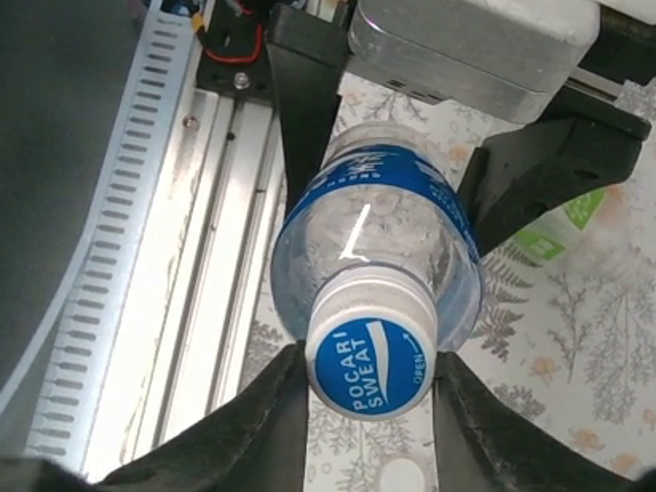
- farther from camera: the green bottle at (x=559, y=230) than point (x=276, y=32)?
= Yes.
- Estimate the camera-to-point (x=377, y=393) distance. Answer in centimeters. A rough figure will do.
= 14
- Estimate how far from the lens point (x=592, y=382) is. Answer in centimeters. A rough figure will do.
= 46
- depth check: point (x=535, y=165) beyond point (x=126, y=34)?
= No.
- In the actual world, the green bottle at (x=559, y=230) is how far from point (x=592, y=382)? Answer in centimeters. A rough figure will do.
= 12
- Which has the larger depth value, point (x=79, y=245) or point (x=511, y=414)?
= point (x=79, y=245)
